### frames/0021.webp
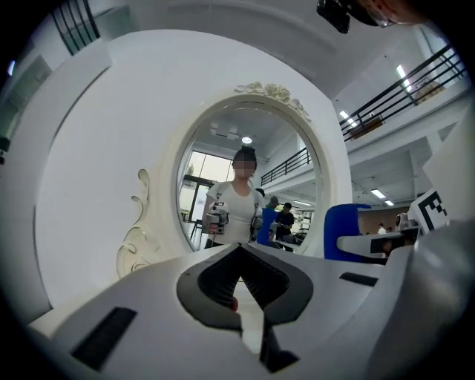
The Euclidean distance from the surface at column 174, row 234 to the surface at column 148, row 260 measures 3.6 inches.
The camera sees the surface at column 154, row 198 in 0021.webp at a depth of 7.9 inches.
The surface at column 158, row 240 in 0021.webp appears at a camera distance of 7.5 inches.
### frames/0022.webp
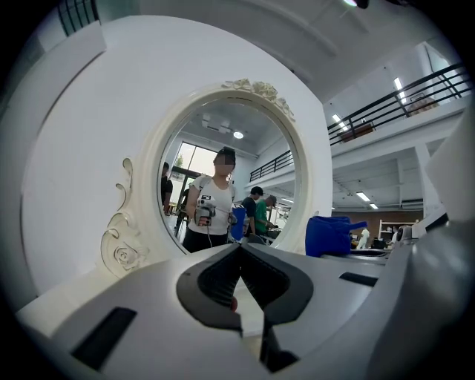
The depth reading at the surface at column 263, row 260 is 2.9 inches.
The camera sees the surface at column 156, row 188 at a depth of 9.1 inches.
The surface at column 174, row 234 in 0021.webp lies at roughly 7.9 inches from the camera.
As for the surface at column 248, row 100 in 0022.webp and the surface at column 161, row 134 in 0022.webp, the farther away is the surface at column 248, row 100 in 0022.webp.
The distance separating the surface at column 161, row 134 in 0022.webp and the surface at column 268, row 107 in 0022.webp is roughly 15.1 inches.
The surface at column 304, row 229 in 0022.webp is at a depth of 12.9 inches.
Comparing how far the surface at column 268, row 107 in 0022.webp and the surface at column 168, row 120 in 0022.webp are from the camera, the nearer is the surface at column 168, row 120 in 0022.webp.
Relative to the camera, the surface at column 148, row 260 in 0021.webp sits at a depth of 7.0 inches.
